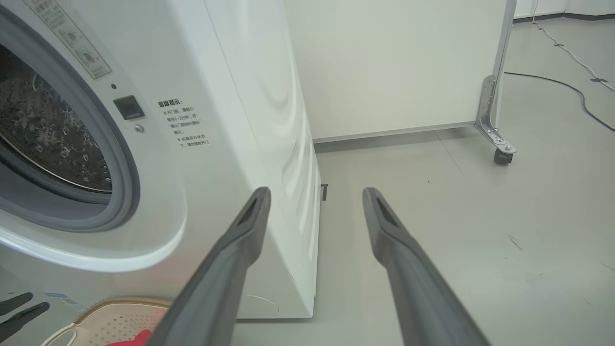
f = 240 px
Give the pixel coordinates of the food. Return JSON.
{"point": null}
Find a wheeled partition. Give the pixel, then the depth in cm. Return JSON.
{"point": [394, 63], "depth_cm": 67.0}
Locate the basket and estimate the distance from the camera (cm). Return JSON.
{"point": [116, 308], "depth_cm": 40.2}
